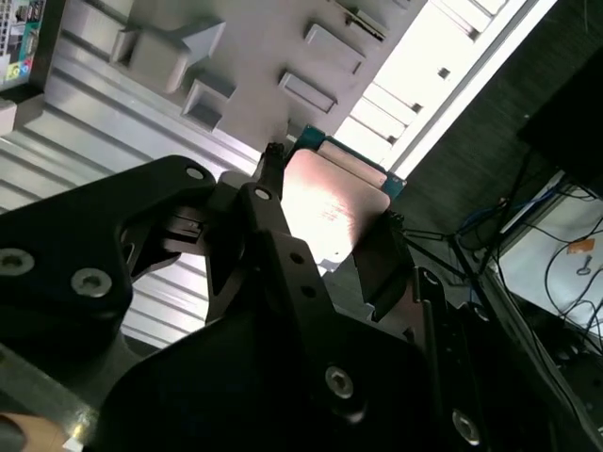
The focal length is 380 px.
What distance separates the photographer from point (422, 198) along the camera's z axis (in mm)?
1397

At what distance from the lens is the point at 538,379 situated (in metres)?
0.092

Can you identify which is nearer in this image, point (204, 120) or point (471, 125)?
point (204, 120)

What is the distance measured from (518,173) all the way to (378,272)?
138.7 centimetres

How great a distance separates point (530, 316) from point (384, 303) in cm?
182.6

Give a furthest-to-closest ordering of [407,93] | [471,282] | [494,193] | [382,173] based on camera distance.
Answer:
[494,193] → [471,282] → [407,93] → [382,173]

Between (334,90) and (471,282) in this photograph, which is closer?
(334,90)

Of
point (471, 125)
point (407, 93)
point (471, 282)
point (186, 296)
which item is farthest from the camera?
point (471, 125)

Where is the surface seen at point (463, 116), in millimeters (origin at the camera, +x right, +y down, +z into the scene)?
(536, -355, 1220)

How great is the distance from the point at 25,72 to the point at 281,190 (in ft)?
1.161

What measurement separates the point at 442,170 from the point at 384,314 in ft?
4.338

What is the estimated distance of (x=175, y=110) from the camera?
1.256ft

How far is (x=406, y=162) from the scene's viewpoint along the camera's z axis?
407mm

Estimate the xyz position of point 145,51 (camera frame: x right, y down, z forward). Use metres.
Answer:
(-0.090, -0.101, 0.216)

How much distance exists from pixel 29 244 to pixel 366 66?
0.339 metres

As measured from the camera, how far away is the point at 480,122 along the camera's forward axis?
1231 mm

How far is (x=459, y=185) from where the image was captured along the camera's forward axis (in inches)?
53.59

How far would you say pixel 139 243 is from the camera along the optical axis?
0.091 meters

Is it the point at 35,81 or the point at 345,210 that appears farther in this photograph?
the point at 35,81

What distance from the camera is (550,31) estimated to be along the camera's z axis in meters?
1.072

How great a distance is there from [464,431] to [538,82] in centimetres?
138.5

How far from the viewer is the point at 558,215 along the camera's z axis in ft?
4.093

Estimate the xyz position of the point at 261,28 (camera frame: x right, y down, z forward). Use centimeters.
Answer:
(-3.4, -17.6, 33.4)
